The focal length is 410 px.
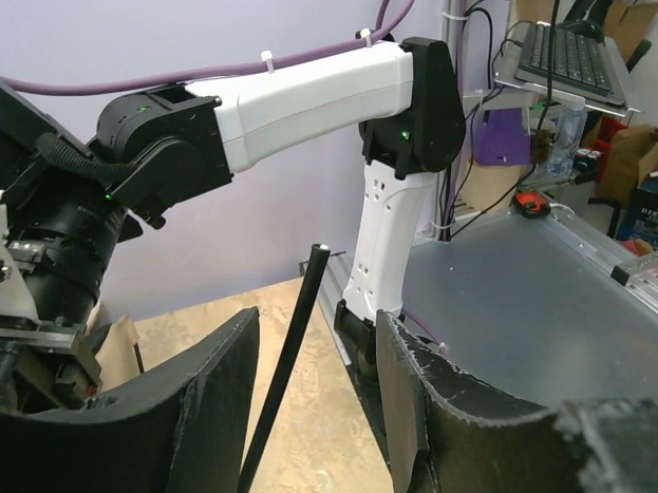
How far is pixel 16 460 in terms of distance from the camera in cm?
4.1

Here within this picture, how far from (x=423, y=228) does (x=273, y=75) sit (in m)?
0.620

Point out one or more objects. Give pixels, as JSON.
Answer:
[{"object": "thin dark pole", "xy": [287, 375]}]

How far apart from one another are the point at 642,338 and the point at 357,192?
521mm

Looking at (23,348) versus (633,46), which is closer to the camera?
(23,348)

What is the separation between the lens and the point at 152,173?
0.796ft

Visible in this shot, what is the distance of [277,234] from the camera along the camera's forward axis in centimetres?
78.1

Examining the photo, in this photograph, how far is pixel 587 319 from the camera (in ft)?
2.158

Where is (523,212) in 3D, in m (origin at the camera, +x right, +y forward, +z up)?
(0.427, 0.892, 0.074)

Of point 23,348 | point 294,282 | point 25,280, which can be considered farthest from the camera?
point 294,282

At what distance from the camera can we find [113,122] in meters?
0.256

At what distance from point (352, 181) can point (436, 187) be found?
0.578ft

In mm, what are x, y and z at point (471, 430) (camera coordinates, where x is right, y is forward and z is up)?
(16, 45, -21)

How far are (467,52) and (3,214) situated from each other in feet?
2.339

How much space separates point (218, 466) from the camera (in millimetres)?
95

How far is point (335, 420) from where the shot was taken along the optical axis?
0.568 m

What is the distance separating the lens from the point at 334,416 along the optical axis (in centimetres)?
57.4

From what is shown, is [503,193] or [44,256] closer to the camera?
[44,256]
